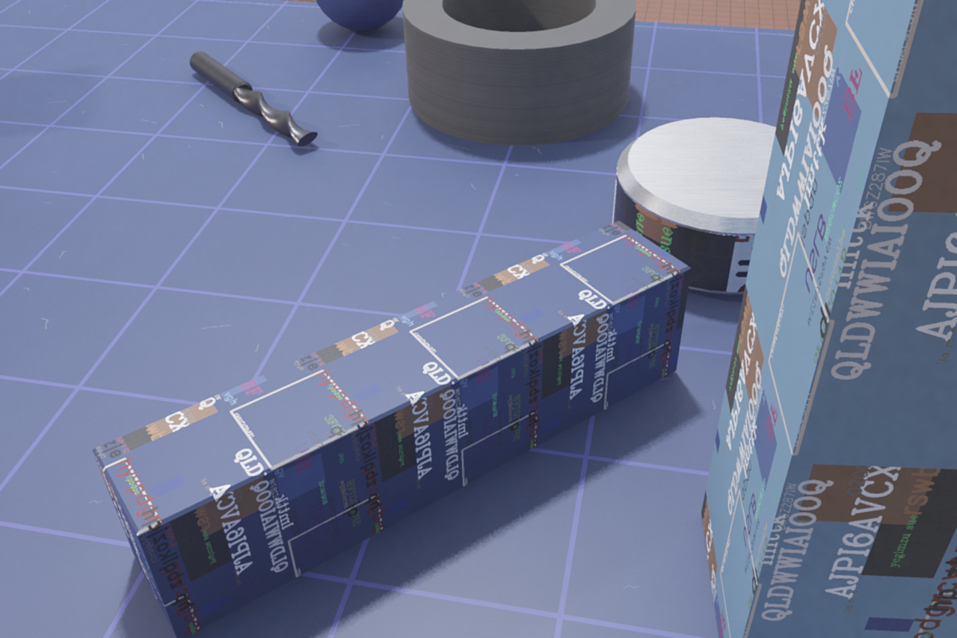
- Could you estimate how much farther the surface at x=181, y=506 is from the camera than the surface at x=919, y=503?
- 41 mm
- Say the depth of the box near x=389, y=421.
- 253 mm
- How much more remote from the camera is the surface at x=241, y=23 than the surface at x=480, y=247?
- 192 mm
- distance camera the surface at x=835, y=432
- 176 mm
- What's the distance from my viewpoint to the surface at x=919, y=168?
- 141 mm
